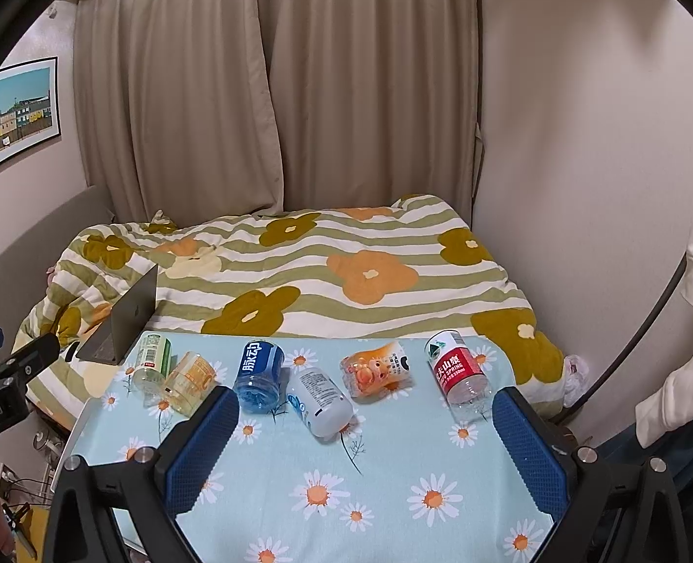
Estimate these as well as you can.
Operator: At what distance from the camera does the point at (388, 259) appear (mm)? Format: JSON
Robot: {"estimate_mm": 1036}
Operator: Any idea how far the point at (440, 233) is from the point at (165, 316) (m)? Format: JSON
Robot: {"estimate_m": 1.064}
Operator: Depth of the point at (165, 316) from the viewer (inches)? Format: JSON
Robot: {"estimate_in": 34.1}
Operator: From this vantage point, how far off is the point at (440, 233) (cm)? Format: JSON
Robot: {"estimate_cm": 115.4}
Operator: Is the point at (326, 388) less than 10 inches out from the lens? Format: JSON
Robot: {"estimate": false}
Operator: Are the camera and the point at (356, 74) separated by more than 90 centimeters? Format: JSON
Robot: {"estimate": true}
